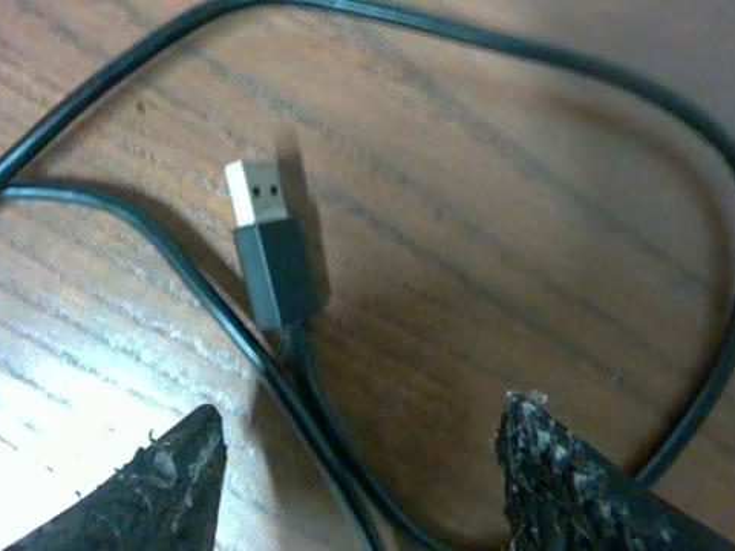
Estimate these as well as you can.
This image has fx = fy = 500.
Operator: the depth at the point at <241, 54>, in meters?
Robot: 0.114
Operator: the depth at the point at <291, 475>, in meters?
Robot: 0.111
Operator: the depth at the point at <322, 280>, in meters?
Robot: 0.113
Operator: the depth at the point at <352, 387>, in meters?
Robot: 0.112
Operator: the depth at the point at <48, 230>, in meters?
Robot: 0.109
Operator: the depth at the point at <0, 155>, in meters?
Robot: 0.109
